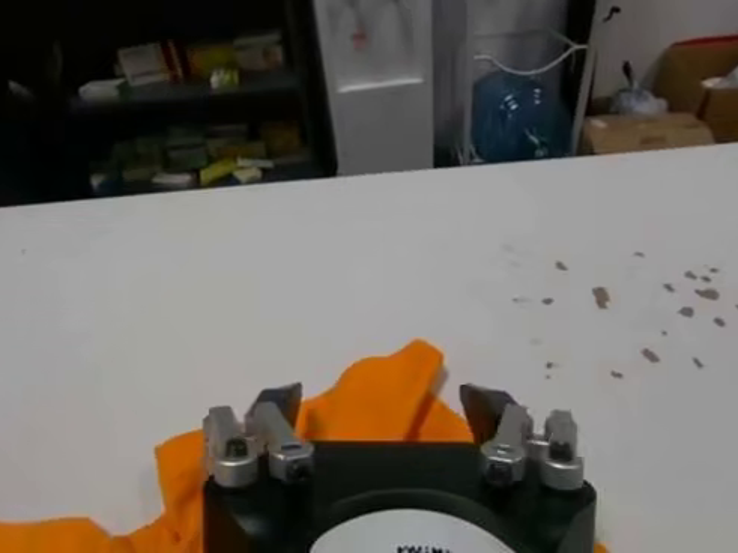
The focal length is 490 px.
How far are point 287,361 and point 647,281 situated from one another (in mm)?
205

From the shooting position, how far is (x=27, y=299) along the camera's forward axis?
32.2 centimetres

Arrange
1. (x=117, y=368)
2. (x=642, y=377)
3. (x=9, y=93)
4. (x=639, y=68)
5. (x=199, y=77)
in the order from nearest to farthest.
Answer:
(x=642, y=377)
(x=117, y=368)
(x=9, y=93)
(x=199, y=77)
(x=639, y=68)

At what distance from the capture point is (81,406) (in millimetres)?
254

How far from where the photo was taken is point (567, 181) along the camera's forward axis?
357 mm

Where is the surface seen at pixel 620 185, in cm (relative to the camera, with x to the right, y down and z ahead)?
(17.6, -6.4, 34.8)

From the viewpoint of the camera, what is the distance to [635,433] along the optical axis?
0.703 feet

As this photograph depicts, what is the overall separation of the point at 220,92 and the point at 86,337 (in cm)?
128.9

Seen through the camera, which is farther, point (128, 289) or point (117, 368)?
point (128, 289)

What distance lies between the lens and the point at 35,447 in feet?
0.781

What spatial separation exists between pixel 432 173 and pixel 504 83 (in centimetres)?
125.2

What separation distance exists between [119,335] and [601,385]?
0.868 ft

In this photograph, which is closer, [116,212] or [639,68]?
[116,212]

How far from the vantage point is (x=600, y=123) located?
1.439 metres

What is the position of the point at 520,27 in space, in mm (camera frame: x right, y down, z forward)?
(495, -813, 1615)

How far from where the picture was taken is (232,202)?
15.09 inches

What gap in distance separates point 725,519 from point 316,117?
1568 millimetres

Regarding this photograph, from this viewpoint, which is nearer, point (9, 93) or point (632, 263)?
point (632, 263)

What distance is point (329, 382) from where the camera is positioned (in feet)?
0.820

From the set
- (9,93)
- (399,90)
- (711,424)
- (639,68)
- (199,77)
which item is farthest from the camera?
(639,68)

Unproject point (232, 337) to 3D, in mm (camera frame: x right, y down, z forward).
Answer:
(-78, 35, 279)

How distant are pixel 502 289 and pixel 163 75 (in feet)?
5.330

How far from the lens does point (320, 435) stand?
0.225 m
